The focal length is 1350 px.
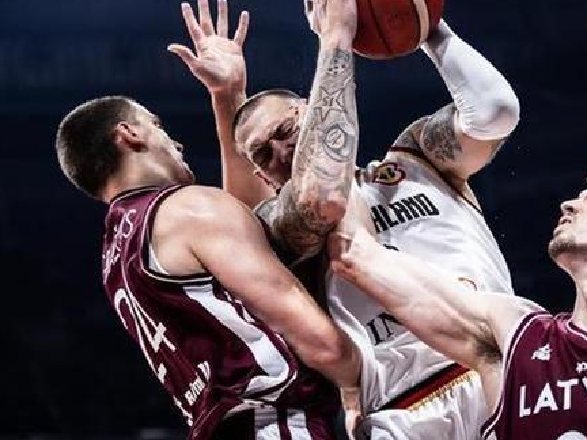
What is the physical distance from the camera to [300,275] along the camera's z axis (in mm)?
3775

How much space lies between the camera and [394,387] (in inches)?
145

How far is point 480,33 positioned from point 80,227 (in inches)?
217

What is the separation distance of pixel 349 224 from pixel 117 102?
0.82 m

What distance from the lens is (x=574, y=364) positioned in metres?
3.27

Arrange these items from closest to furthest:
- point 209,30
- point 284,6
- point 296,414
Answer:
1. point 296,414
2. point 209,30
3. point 284,6

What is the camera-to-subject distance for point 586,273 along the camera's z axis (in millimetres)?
3524

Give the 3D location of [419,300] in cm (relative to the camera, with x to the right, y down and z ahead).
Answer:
(32, 21, 346)

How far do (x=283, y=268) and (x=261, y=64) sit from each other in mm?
12402

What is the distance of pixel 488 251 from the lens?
13.0 ft

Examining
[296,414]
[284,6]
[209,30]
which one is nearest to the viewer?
[296,414]

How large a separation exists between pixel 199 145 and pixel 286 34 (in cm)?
259

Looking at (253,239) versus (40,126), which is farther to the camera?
(40,126)

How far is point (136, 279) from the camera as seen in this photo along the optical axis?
3.50 meters

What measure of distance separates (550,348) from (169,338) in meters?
0.97

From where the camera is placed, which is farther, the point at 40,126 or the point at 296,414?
the point at 40,126

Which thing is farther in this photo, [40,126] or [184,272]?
[40,126]

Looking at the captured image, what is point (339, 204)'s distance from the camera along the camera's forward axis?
3.44 m

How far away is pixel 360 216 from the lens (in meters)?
3.70

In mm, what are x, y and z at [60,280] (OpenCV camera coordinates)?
(-2757, 717, 16216)

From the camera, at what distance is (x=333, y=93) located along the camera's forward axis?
350cm

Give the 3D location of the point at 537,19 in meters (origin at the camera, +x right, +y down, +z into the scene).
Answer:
(3.07, -2.52, 16.86)

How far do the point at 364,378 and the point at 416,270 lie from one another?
0.31 meters
